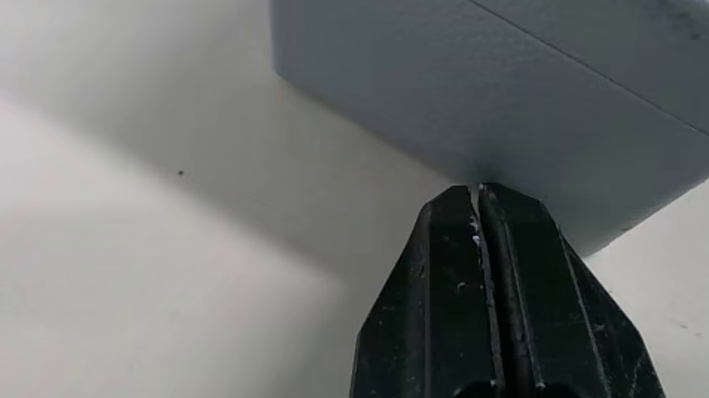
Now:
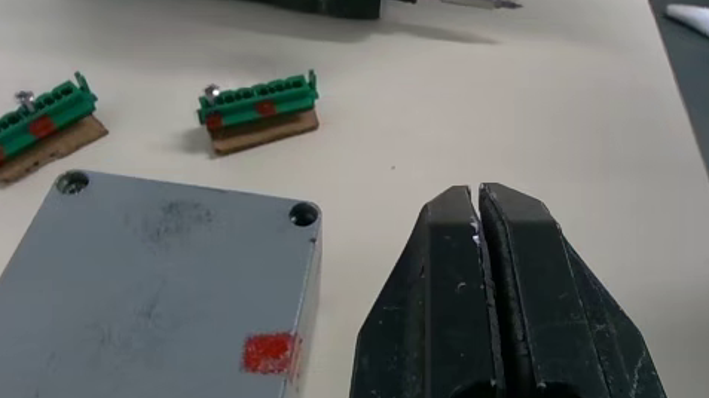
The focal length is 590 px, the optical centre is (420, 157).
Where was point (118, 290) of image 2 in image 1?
out of view
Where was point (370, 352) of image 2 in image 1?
on the gripper
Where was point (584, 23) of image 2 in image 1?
out of view
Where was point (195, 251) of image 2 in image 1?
out of view
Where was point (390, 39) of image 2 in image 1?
out of view
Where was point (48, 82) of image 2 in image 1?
out of view
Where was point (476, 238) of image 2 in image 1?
on the gripper
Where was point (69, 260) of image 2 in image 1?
out of view
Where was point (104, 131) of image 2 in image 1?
out of view
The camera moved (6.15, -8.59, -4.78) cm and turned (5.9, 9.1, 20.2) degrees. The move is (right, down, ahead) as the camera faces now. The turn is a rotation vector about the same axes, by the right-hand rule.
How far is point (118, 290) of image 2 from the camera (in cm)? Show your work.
Match in image 1: out of view, so can't triangulate
Estimated depth ≈ 13.9 cm
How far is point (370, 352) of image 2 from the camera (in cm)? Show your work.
Match in image 1: it moves with the camera, so can't triangulate
Estimated depth ≈ 6.4 cm
